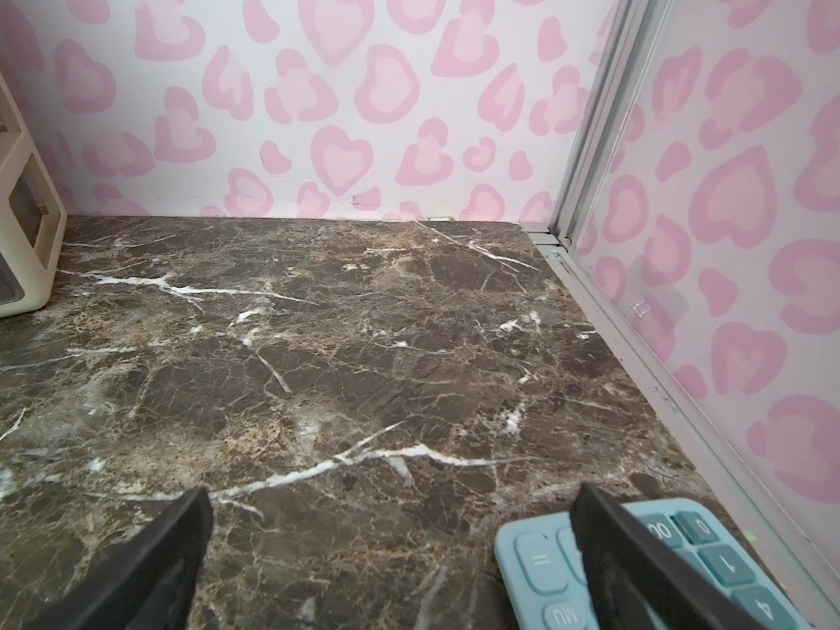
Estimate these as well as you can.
If you want to line up with the teal calculator at (670, 569), is it a left or a right move? Reply in plain English. -> The teal calculator at (670, 569)? right.
